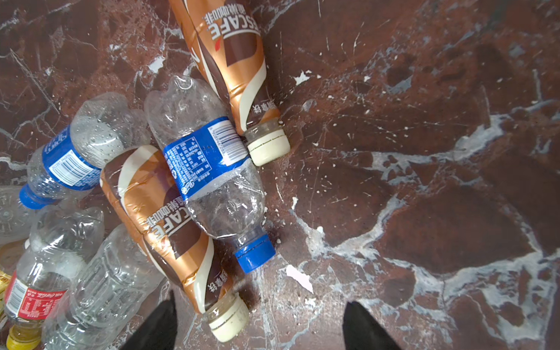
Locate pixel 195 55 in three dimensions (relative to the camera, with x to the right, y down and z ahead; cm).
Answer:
(-6.7, -8.7, 19.0)

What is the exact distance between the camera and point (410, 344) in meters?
0.20

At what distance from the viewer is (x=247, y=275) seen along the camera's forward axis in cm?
22.9

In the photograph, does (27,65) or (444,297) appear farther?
(27,65)

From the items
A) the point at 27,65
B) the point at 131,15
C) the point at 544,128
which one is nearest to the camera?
the point at 544,128

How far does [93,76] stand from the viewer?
0.28m

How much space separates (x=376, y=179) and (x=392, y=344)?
0.14m

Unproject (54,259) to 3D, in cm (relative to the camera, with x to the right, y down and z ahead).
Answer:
(-20.7, 7.3, 21.7)

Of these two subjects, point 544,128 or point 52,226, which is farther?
point 52,226

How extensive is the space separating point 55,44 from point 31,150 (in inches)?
5.20

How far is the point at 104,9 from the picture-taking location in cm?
27.6

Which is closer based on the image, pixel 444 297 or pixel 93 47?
pixel 444 297

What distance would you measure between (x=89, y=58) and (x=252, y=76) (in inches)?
9.24

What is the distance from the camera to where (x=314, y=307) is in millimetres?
214

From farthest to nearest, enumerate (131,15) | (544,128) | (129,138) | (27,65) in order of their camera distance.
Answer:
(27,65) → (131,15) → (129,138) → (544,128)

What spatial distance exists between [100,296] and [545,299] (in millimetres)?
313

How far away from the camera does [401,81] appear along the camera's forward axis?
0.20 metres

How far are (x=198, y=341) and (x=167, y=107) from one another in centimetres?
20.4

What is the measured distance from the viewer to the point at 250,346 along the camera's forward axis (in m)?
0.23

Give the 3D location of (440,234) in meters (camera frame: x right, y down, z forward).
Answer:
(0.112, 0.039, 0.194)

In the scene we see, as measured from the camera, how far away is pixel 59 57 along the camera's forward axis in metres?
0.29

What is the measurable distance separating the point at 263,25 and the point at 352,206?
6.59 inches

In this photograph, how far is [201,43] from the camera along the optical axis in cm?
18.1
